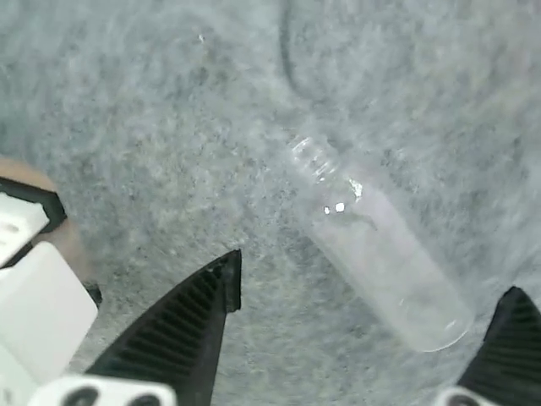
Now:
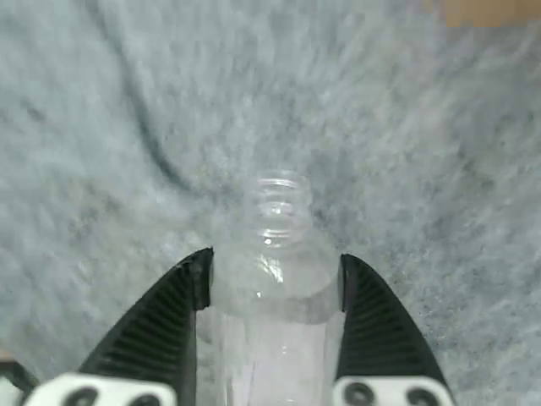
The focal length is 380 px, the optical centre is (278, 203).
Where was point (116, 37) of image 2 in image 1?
out of view
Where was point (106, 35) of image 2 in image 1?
out of view
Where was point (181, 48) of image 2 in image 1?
out of view
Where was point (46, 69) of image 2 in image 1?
out of view
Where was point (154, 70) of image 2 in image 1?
out of view
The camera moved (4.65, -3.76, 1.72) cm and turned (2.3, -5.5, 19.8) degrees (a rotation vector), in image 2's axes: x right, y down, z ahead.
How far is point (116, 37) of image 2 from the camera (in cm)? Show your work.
Match in image 1: out of view, so can't triangulate
Depth by eye ~ 13.7 cm
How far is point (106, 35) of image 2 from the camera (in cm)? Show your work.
Match in image 1: out of view, so can't triangulate
Depth by eye ~ 13.7 cm
